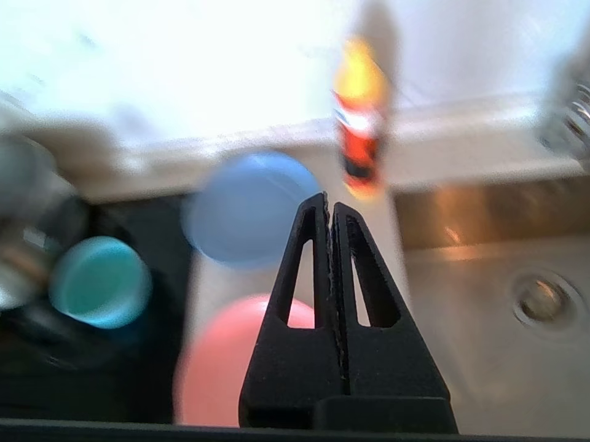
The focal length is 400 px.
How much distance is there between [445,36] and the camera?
506 millimetres

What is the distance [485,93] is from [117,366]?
0.63m

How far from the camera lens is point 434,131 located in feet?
2.07

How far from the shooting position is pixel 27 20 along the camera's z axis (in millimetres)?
463

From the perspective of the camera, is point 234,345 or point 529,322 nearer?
point 234,345

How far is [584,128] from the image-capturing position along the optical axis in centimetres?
52.9

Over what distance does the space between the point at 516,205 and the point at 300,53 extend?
1.347 feet

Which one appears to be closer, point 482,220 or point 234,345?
point 234,345

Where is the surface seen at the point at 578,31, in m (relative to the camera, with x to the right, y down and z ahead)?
(0.354, -0.238, 0.505)

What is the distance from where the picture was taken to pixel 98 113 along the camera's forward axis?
584 mm

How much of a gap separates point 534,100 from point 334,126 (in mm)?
298

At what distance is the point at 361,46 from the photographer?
396 millimetres

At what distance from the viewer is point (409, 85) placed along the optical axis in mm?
569

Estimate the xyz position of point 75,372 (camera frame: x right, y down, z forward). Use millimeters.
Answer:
(-286, 199, 508)

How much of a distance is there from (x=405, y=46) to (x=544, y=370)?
0.53 metres

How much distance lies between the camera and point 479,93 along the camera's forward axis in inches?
23.04

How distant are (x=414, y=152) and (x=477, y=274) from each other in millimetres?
262

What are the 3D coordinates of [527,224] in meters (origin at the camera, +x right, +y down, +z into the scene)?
(0.387, 0.006, 0.671)

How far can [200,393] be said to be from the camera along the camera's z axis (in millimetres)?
454

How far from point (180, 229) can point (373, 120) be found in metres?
0.32

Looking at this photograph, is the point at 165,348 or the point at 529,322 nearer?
the point at 165,348
